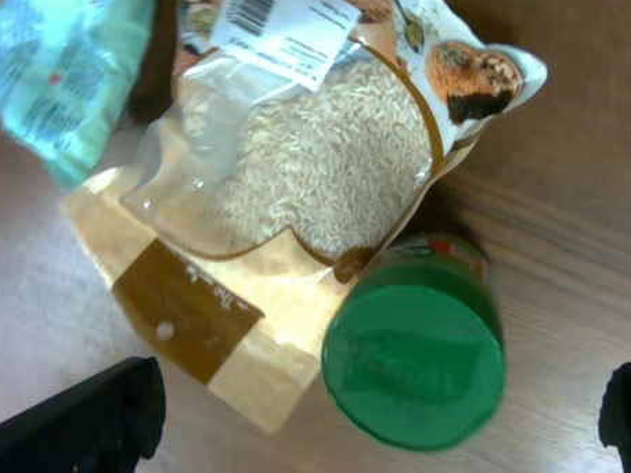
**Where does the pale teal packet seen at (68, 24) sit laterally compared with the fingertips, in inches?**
left: 5.8 inches

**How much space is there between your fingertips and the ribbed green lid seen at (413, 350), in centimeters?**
6.3 centimeters

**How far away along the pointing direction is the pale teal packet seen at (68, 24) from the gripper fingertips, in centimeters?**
15.8 centimeters

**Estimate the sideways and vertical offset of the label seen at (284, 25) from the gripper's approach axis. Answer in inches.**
left: 1.5 inches / up: 2.7 inches

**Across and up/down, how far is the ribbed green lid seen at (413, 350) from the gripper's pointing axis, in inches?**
right: 0.5 inches / down: 1.3 inches

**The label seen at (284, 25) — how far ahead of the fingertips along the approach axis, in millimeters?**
128 millimeters

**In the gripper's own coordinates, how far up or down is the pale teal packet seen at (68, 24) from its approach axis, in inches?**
up: 2.7 inches

